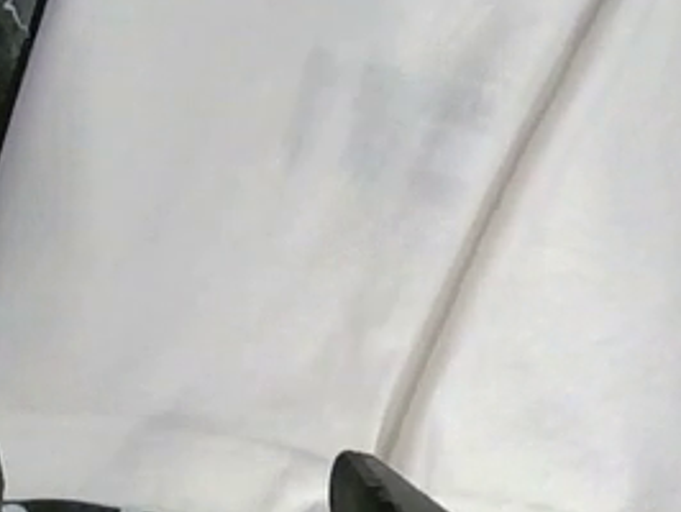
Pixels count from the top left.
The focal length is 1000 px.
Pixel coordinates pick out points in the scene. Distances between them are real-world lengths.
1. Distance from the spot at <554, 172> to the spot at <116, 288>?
Looks like 12.1 centimeters.
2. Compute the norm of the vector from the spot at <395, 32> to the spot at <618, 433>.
Close to 14.8 centimeters.
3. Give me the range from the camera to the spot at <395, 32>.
24.9 centimeters.
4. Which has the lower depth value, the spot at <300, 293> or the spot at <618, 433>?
Should be the spot at <300, 293>.
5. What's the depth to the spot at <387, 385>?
About 28.3 centimeters from the camera.
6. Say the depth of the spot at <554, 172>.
Estimated at 28.0 centimeters.
